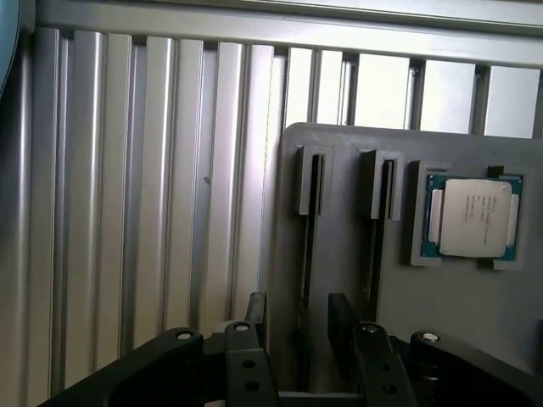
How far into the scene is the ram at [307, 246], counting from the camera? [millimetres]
Relative to the camera, the ram at [307, 246] sits at a depth of 188 mm.

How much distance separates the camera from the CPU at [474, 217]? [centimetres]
The range from the camera to the CPU at [474, 217] is 17.9 cm.

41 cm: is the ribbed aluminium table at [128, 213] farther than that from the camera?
Nope.

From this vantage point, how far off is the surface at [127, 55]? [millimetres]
The surface at [127, 55] has a depth from the camera of 187 mm.

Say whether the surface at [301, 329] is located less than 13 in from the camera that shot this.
Yep.

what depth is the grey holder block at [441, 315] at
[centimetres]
The grey holder block at [441, 315] lies at roughly 19.5 cm from the camera.

